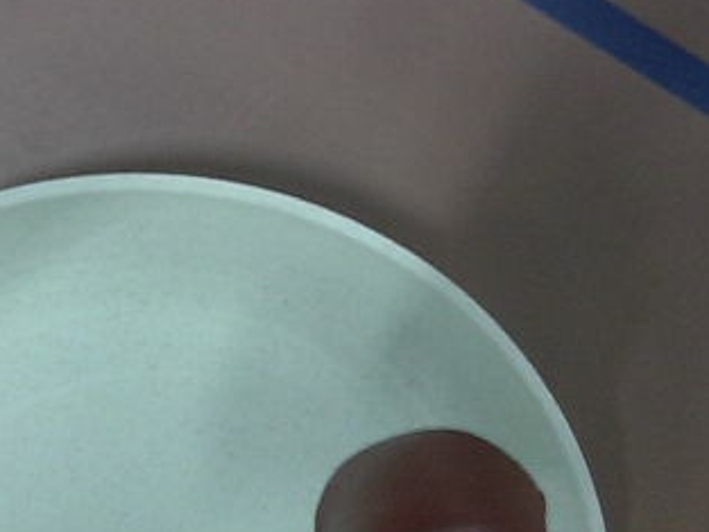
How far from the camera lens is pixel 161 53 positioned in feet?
0.726

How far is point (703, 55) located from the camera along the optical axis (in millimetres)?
239

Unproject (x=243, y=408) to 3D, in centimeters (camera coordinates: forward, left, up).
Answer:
(23.1, 2.5, -3.2)

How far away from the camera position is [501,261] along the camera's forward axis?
0.238 meters

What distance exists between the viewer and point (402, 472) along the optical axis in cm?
15.4

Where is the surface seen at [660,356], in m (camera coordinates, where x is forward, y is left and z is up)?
(0.247, -0.072, -0.021)

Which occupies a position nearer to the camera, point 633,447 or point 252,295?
point 252,295

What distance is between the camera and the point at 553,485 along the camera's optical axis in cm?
22.6

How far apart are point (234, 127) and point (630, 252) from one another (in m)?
0.095

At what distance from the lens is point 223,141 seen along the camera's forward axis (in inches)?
8.87

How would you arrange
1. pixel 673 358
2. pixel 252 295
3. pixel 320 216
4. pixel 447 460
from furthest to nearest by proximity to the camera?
pixel 673 358 → pixel 252 295 → pixel 320 216 → pixel 447 460

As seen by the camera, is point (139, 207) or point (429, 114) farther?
point (429, 114)

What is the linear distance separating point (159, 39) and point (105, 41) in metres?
0.011

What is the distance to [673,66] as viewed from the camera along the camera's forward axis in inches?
9.37

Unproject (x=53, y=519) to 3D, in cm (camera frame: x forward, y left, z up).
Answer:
(22.8, 6.6, -5.6)

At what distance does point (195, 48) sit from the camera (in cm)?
22.2

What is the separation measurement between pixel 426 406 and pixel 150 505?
0.214 feet

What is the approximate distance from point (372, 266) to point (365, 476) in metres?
0.064

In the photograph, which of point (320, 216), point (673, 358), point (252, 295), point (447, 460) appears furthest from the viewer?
point (673, 358)

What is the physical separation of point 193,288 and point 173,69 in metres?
0.047

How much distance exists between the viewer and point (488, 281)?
23.8 centimetres

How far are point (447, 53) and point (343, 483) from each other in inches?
4.24
